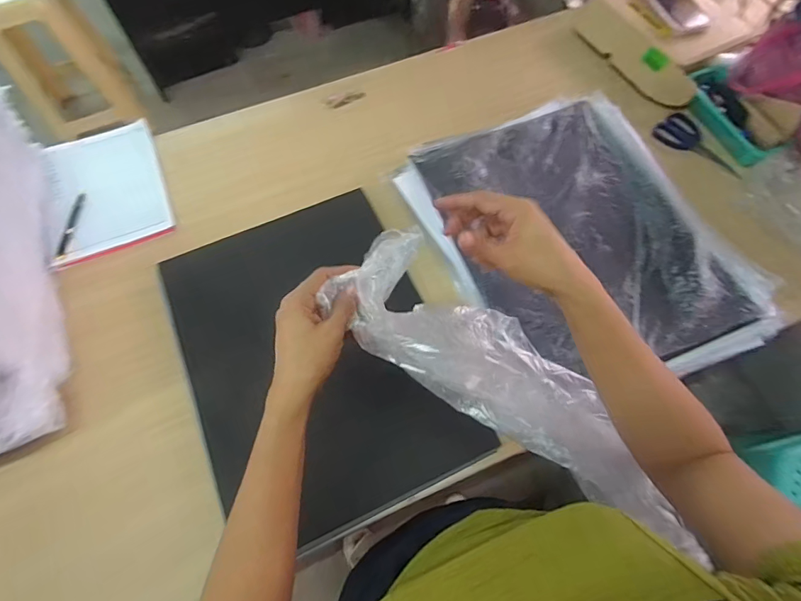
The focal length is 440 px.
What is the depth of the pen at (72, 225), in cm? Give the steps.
Edges: (83, 193), (59, 258)
Real size across the view ≈ 12.4 cm
Size in pixels = √((83 - 59)² + (258 - 193)²) = 69 px
Depth = focal length · real size / size in pixels = 440 · 12.4 / 69 = 79.1 cm
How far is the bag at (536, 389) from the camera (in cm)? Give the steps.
Edges: (363, 266), (712, 569)
Real size across the view ≈ 44.0 cm
Size in pixels = √((712 - 363)² + (569 - 266)²) = 462 px
Depth = focal length · real size / size in pixels = 440 · 44.0 / 462 = 41.9 cm
